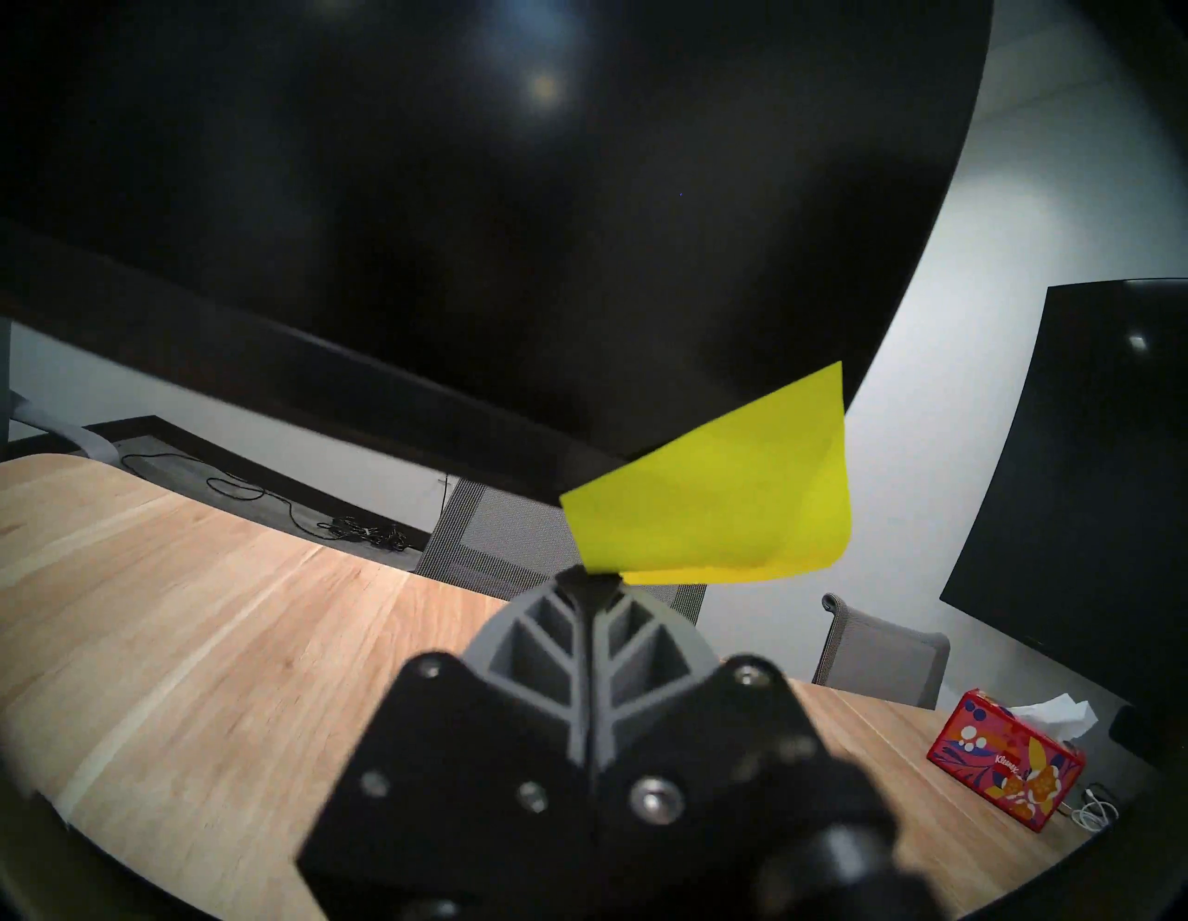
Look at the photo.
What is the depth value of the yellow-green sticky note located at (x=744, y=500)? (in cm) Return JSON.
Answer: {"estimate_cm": 10.6}
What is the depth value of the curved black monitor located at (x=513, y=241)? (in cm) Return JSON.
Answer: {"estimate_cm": 6.7}
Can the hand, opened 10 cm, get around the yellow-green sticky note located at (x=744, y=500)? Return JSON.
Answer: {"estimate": true}
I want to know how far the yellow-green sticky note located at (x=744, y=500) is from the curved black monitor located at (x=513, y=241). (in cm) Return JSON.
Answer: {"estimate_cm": 7.6}
